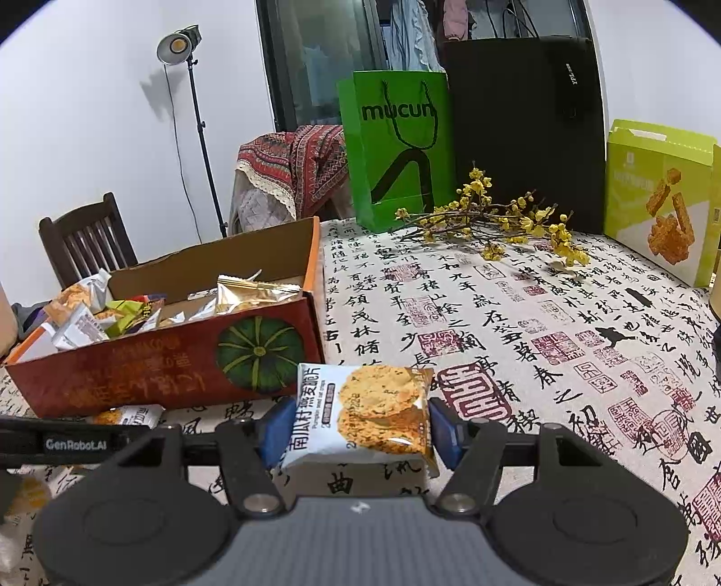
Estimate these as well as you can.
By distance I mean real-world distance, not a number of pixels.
[INFO] the spot at pixel 105,148–the spot at pixel 170,396 distance: 134.3 cm.
[INFO] the spot at pixel 638,263–the spot at pixel 576,367 distance: 28.2 cm.
[INFO] the spot at pixel 178,295–the spot at pixel 144,371 distance: 24.7 cm.
[INFO] the spot at pixel 170,396 depth from viewpoint: 21.4 cm.
[INFO] range to the spot at pixel 576,367: 20.3 cm.
